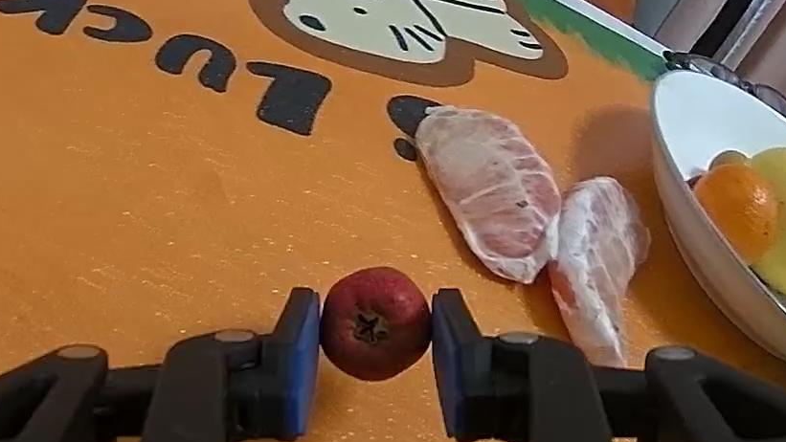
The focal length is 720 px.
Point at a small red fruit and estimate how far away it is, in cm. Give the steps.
Position in the image: (376, 320)
Opposite edges: (375, 267), (375, 380)
Apparent span = 380 - 267 = 113 px
Physical span ≈ 2.3 cm
Distance = focal length × physical span / apparent span = 720 × 2.3 / 113 = 14.7 cm
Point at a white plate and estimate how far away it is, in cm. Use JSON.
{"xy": [701, 118], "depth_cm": 36.0}
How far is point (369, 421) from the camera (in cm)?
18.0
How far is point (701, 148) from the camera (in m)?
0.35
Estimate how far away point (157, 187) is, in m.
0.21
